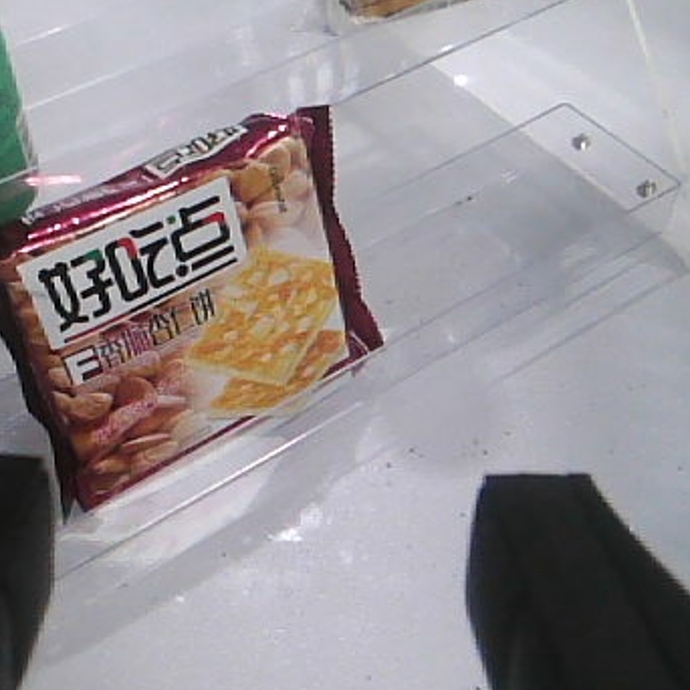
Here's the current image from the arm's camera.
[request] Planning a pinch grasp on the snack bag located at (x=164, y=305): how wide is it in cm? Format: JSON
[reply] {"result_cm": 13.6}
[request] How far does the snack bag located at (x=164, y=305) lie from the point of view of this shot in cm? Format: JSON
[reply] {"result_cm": 35.8}
